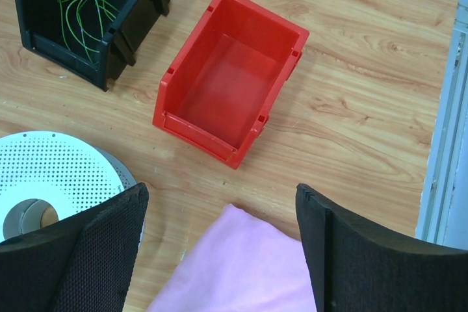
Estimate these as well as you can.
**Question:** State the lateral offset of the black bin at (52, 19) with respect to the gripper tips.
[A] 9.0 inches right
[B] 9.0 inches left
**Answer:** B

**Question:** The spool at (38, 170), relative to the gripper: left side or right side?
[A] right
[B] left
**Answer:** B

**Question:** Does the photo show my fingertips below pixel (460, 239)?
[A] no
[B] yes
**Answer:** A

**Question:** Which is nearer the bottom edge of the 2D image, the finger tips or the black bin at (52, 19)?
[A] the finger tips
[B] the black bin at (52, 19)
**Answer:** A

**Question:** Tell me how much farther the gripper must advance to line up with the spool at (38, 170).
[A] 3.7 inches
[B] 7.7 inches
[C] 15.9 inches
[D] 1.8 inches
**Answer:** A

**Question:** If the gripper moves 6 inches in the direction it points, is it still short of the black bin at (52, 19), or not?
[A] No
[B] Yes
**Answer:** B

